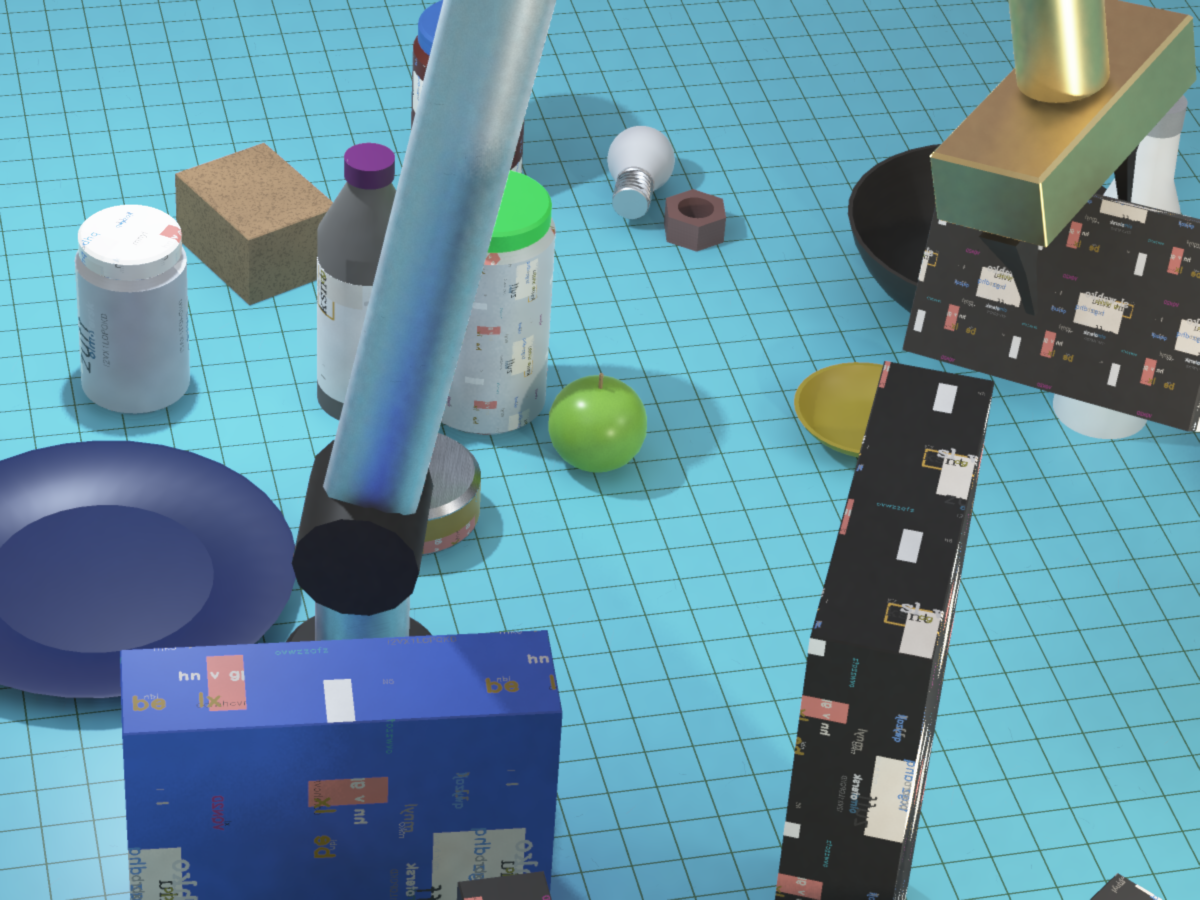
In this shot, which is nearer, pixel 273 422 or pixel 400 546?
pixel 400 546

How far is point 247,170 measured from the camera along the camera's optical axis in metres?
2.07

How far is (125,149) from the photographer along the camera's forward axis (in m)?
2.17

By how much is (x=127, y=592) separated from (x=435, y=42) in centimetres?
46.7

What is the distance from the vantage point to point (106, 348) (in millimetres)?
1913

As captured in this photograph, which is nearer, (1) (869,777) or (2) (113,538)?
(1) (869,777)

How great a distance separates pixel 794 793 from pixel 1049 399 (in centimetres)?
68.9

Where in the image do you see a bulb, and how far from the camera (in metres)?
(638, 168), 2.130 metres

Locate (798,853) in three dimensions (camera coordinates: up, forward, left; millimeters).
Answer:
(-178, 1403, -87)

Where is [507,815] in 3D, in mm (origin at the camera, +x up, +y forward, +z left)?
(-181, 1573, 46)

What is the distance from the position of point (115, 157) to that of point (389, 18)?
26.5cm

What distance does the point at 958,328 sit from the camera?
1.58 meters

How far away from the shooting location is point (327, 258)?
1889mm

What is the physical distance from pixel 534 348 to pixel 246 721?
0.47m

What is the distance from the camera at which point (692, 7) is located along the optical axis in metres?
2.36

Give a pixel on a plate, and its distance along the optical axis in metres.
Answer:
(130,561), 1.838 metres

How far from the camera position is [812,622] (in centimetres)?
183.7

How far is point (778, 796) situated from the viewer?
1.73 meters

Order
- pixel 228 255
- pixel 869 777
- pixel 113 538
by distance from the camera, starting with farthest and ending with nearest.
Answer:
pixel 228 255 > pixel 113 538 > pixel 869 777
